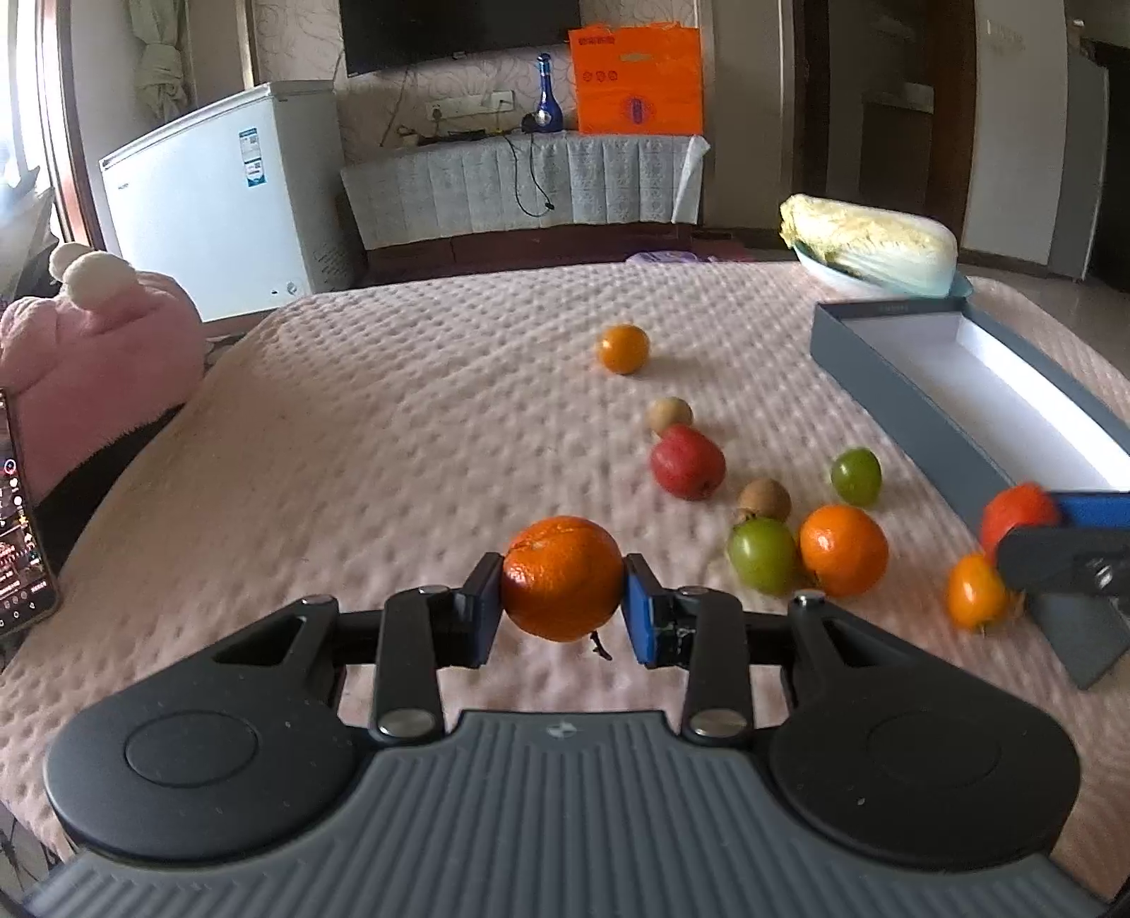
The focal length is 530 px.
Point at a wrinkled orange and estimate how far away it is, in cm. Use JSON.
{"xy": [563, 568], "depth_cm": 13.7}
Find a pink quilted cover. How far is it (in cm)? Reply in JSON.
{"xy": [378, 438], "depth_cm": 31.0}
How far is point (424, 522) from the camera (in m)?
0.251
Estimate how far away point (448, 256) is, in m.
1.736
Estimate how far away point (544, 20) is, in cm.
148.4
